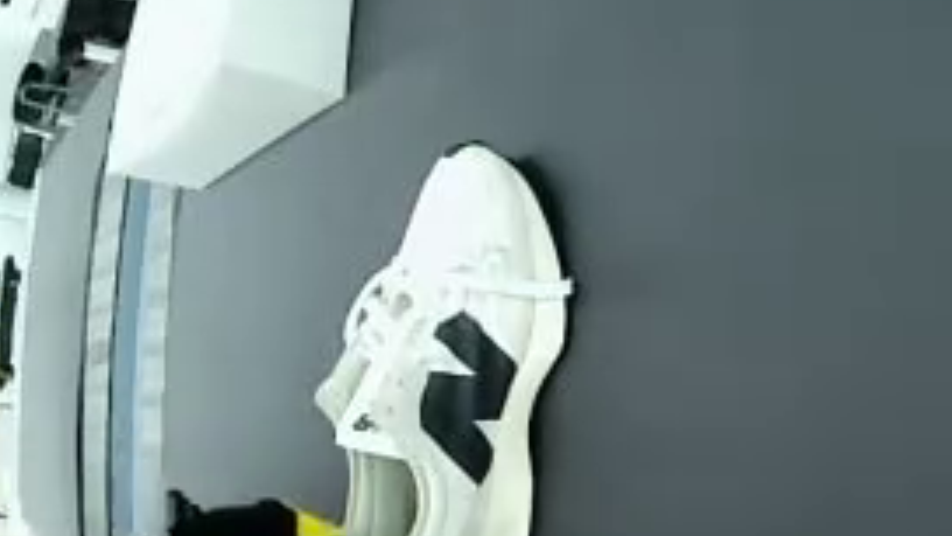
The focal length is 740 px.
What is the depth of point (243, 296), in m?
0.801
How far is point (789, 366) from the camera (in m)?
0.353
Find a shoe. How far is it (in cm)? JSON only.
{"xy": [453, 334], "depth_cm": 43.6}
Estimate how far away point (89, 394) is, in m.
1.357
